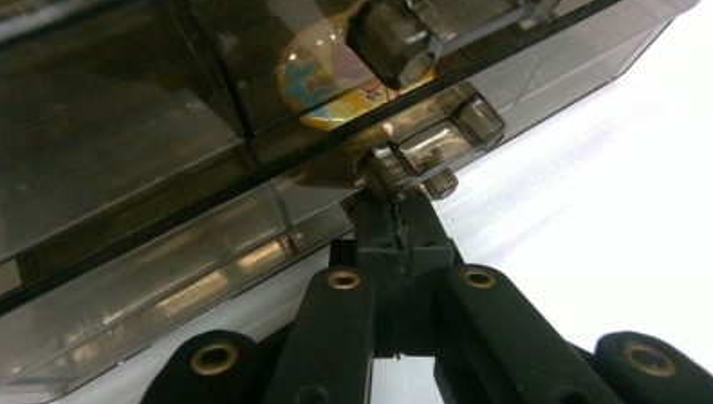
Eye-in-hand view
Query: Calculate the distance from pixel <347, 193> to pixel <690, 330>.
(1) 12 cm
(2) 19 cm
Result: (1)
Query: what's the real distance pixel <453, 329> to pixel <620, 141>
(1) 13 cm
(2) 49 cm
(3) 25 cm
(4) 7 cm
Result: (1)
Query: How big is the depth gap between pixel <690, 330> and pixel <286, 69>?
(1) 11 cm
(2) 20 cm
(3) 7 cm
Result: (3)
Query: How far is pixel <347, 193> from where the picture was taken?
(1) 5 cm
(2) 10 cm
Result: (2)
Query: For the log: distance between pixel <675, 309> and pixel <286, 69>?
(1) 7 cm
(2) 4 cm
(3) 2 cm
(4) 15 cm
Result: (4)
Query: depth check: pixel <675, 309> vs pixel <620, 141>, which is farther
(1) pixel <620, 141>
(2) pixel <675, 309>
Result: (1)
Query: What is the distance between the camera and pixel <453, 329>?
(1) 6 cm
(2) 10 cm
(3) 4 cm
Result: (1)
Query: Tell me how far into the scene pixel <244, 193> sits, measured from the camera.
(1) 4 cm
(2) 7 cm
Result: (2)
